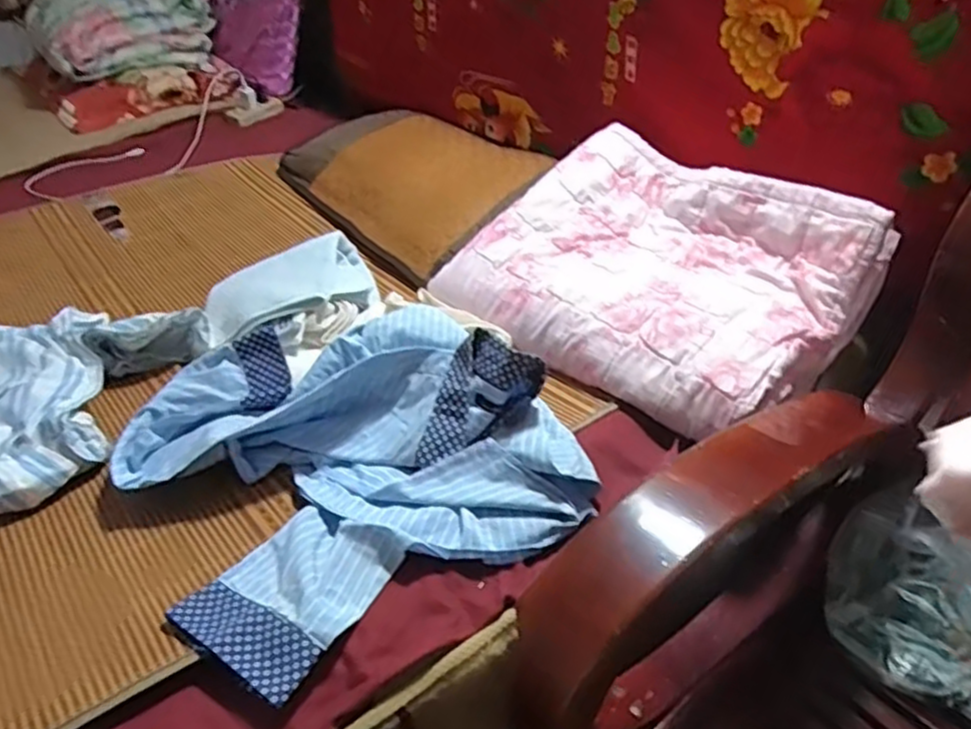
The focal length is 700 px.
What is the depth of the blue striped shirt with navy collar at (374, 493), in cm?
65.6
